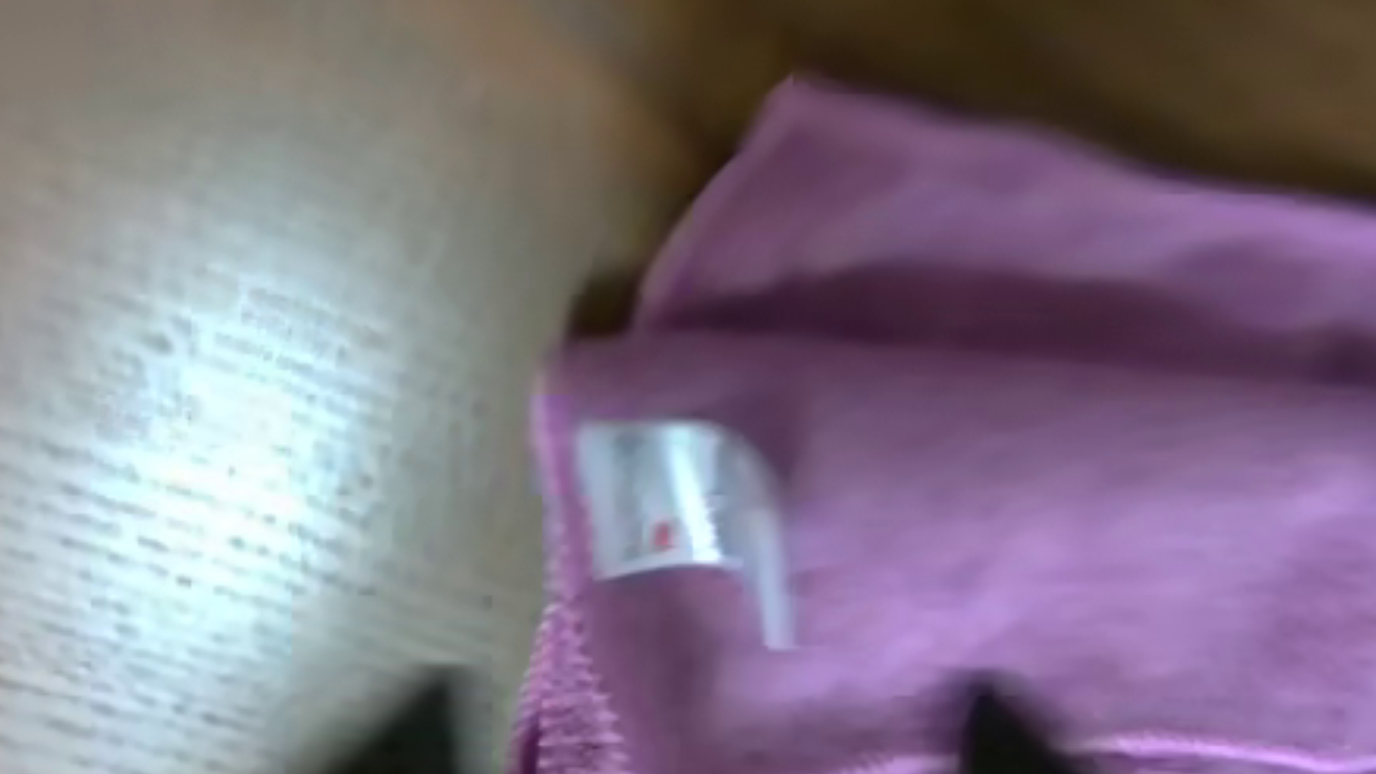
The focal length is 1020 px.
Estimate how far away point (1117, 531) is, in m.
0.15
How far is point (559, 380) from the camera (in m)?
0.14
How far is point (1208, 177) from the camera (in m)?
0.15
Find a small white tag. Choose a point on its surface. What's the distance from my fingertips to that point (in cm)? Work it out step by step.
Where the fingertips would meet: at (691, 718), depth ≈ 9.5 cm
Small white tag: at (691, 499), depth ≈ 13.6 cm
Ahead = object depth − fingertip depth = 13.6 − 9.5 = 4.1 cm
Right of the fingertips ≈ -0.1 cm
Down from the fingertips ≈ -1.5 cm
Straight-line distance = √(ahead² + right² + down²) = √(4.1² + (-0.1)² + (-1.5)²) = 4.4 cm
